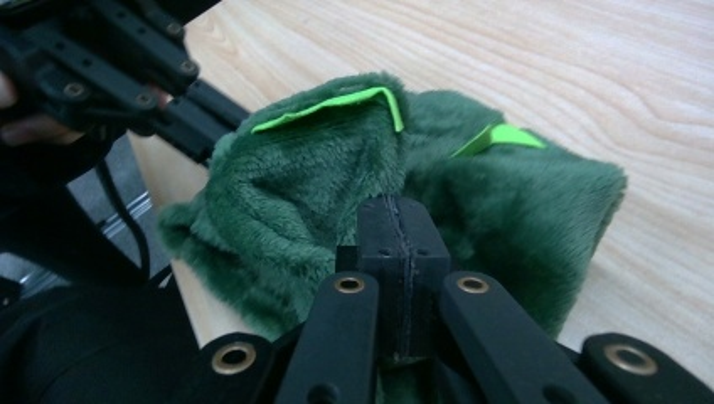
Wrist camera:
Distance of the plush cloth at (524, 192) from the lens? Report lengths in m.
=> About 0.125 m.
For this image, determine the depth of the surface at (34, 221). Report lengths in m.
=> About 0.387 m.
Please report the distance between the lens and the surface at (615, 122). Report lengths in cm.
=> About 18.5 cm.
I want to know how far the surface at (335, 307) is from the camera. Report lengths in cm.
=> About 6.3 cm.
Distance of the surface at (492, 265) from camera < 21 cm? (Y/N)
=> Y.
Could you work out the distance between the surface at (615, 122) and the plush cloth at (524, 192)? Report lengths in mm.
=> About 102 mm.
